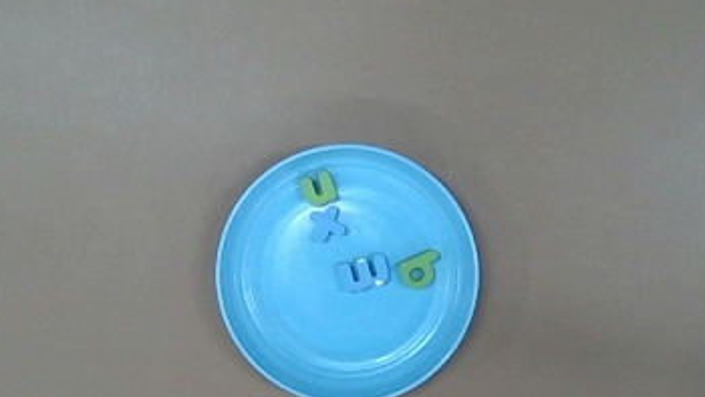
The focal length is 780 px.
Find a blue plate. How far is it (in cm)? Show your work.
Position in the image: (323, 333)
Opposite edges: (216, 276), (480, 276)
Size in pixels = 480 - 216 = 264 px
Physical size: about 20.2 cm
Depth = focal length * physical size / size in pixels = 780 * 20.2 / 264 = 59.7 cm
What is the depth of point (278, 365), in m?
0.615
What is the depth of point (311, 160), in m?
0.587
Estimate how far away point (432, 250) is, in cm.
60.4
